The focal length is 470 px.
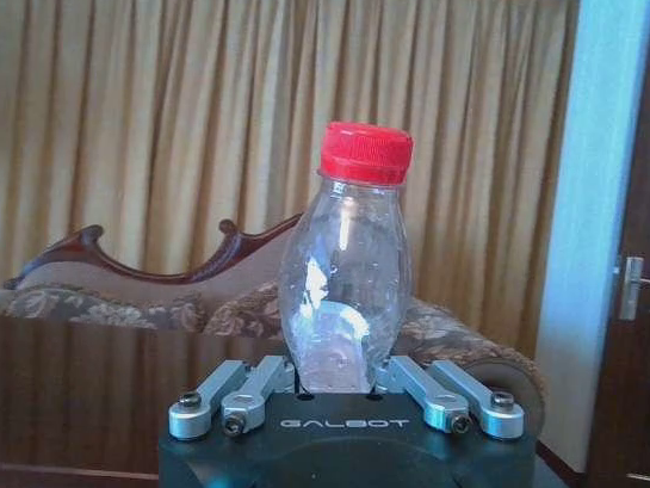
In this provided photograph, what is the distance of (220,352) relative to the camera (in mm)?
740

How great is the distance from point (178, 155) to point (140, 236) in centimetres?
48.0

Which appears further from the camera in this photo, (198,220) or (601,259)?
(198,220)

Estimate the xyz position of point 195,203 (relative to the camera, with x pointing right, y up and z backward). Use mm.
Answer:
(-700, 218, -2487)

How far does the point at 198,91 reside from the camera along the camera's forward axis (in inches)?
96.82

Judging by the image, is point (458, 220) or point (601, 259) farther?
point (458, 220)

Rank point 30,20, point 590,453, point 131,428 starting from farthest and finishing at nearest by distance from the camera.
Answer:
point 30,20
point 590,453
point 131,428

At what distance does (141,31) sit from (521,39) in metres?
2.085

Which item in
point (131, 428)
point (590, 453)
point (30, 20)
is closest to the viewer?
point (131, 428)

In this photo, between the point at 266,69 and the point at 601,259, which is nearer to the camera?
the point at 601,259

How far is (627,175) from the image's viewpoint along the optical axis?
1818mm

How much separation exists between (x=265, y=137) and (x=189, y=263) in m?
0.789

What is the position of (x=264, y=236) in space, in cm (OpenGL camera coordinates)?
(-26.7, 3.1, -203.9)

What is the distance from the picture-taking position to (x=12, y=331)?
723 mm

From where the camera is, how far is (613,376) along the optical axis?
5.939ft

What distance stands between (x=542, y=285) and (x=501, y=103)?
3.513ft

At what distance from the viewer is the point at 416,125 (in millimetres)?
2603

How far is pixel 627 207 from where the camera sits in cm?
178.6

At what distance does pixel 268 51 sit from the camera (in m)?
2.470

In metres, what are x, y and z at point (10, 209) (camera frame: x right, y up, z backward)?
(-1.670, 0.184, -2.392)

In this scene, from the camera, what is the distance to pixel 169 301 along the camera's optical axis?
1.829 metres

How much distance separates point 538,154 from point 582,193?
0.683m

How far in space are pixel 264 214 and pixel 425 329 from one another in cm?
125.0
